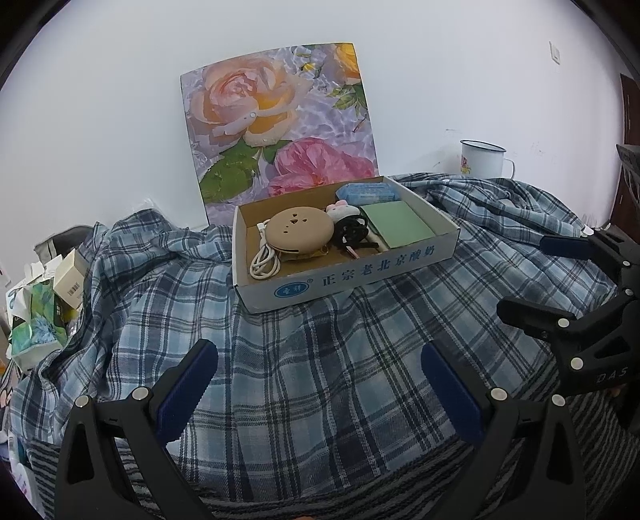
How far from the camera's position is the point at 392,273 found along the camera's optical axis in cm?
24.1

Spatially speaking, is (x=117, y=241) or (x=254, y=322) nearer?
(x=254, y=322)

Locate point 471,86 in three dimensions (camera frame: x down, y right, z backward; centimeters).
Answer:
(-44.1, 36.4, -38.2)

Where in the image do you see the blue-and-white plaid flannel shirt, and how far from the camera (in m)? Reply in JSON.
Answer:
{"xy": [320, 360], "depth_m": 0.181}

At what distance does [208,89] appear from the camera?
0.281 meters

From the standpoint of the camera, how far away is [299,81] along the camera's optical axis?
0.993 feet

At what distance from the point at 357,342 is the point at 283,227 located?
156mm

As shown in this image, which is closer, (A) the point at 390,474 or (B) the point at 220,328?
(A) the point at 390,474

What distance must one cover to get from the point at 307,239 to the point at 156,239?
0.770ft

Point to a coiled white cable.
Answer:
(264,262)

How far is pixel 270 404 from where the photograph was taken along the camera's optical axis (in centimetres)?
14.5

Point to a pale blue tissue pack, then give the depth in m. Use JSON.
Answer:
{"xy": [368, 192], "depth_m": 0.325}

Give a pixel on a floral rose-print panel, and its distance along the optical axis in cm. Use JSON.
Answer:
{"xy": [276, 124], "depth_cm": 32.7}

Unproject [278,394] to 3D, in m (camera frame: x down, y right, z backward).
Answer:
(0.086, -0.029, -0.152)

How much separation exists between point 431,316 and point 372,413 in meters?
0.102

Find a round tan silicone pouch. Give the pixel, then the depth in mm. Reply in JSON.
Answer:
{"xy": [300, 230], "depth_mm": 271}

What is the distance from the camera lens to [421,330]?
19.0 cm

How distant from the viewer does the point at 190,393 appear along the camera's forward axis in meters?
0.075

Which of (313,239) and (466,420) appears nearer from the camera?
(466,420)

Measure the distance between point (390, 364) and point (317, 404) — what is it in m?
0.062

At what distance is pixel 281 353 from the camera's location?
0.588ft

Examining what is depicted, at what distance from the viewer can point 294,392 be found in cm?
15.6
